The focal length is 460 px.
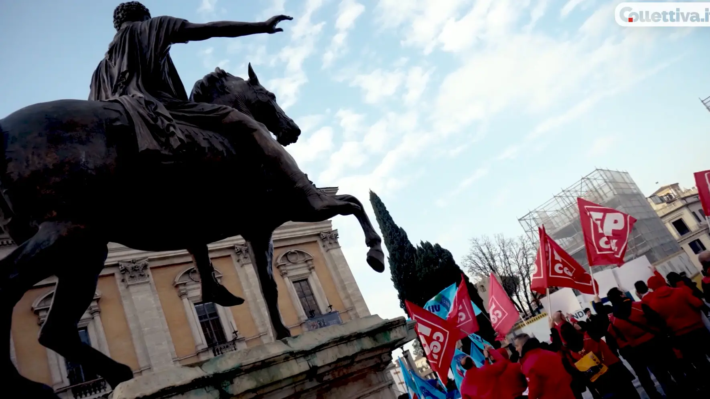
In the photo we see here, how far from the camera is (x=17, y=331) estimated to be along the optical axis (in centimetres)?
1694

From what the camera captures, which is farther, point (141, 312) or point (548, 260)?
point (141, 312)

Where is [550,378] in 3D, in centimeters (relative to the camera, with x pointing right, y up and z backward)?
(200, -184, -474)

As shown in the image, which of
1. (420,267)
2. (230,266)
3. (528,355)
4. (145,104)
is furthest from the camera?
(420,267)

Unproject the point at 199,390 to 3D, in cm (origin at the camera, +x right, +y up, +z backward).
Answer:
(-75, -92, -222)

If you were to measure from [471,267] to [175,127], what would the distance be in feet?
142

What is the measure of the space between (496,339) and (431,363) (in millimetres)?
4826

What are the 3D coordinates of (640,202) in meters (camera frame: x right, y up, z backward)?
(21.20, -0.25, -34.34)

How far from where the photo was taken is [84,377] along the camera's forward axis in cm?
1709

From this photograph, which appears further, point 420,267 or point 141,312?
point 420,267

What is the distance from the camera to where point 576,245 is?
112ft

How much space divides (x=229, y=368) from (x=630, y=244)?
34805 millimetres

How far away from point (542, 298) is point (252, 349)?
33.9m

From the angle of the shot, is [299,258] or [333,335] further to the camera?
[299,258]

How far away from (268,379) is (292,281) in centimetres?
2287

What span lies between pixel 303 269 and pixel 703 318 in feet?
68.8

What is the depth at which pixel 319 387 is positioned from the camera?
2695mm

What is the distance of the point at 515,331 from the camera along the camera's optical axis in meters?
26.4

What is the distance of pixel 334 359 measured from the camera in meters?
2.71

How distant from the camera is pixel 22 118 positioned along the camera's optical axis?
2438 millimetres

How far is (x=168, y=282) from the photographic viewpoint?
2155 centimetres

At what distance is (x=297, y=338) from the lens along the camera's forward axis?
2.79m

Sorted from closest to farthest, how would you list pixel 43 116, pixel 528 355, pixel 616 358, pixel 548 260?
1. pixel 43 116
2. pixel 528 355
3. pixel 616 358
4. pixel 548 260
